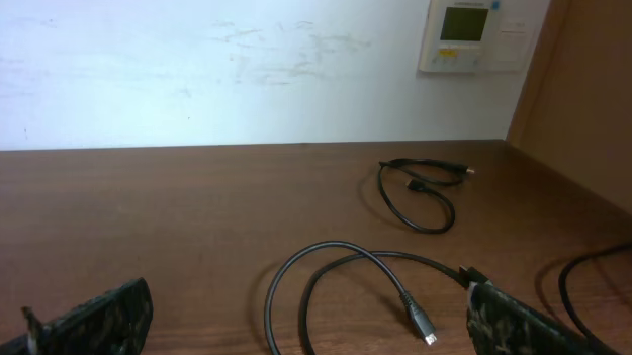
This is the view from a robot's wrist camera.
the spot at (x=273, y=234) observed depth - 16 in
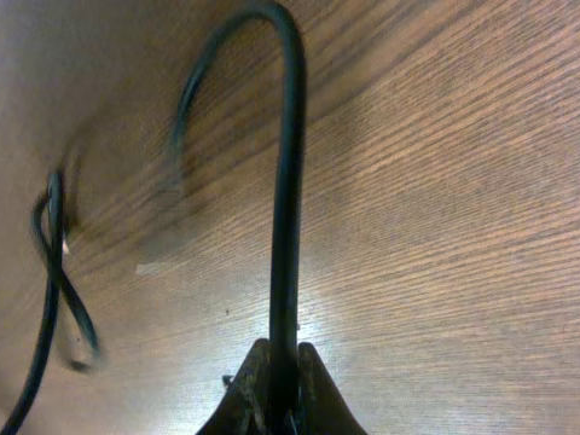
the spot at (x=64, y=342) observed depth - 17 in
